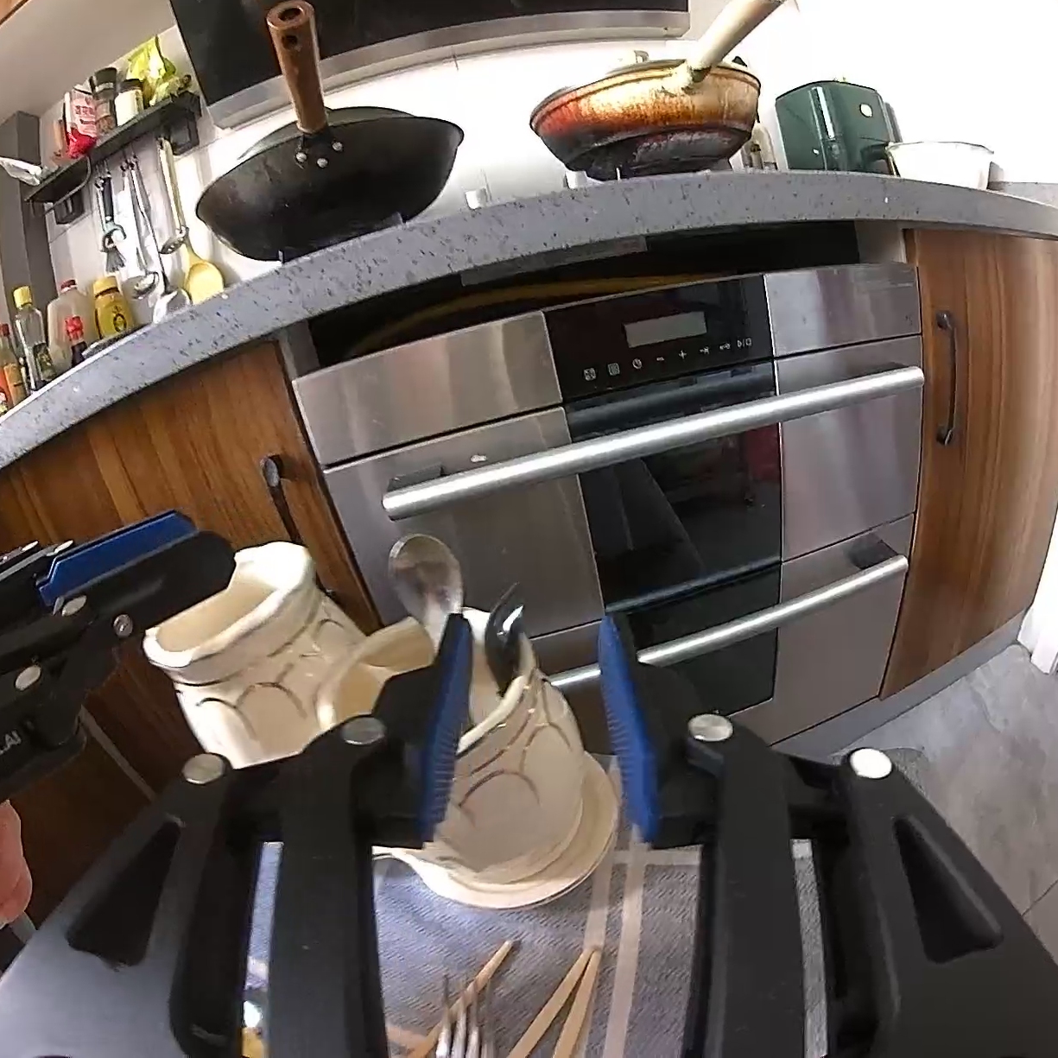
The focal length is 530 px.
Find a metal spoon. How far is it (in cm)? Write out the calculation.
Pixel: (424, 573)
Opposite edges: (403, 604), (458, 563)
Size in pixels = √((458 − 403)² + (604 − 563)²) = 69 px
True size ≈ 2.7 cm
Distance = focal length × true size ÷ size in pixels = 530 × 2.7 ÷ 69 = 20.7 cm
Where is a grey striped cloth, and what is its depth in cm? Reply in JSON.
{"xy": [635, 911], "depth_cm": 17.5}
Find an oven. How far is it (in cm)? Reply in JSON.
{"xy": [674, 396], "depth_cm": 42.3}
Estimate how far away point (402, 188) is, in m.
0.532
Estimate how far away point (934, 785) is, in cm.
55.5
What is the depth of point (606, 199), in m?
0.329
